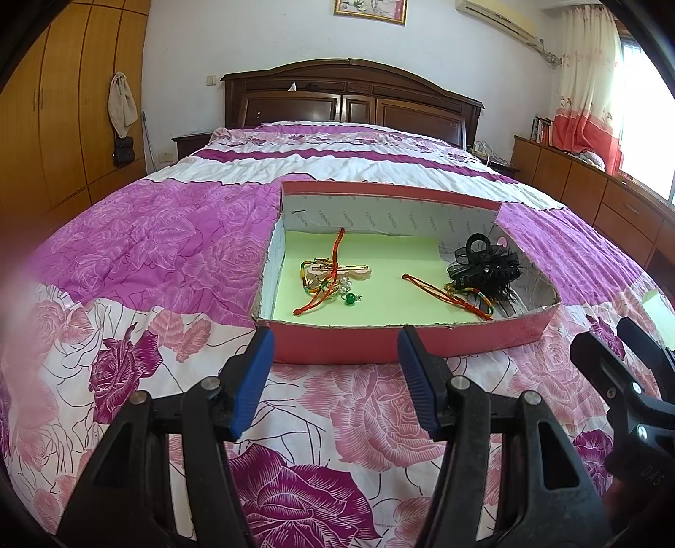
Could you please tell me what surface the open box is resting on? The box is resting on a bed with a floral cover.
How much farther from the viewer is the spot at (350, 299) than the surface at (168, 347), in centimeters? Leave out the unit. 7
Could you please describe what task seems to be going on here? It looks as though the grippers are about to handle or sort the small accessories in the box.
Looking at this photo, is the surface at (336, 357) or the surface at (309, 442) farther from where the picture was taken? surface at (336, 357)
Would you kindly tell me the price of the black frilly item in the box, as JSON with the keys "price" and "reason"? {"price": null, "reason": "The price can't be told from the photo."}
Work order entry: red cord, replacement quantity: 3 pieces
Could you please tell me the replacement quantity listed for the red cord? The replacement quantity listed for the red cord is 3 pieces.
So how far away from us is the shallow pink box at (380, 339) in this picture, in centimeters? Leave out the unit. 16
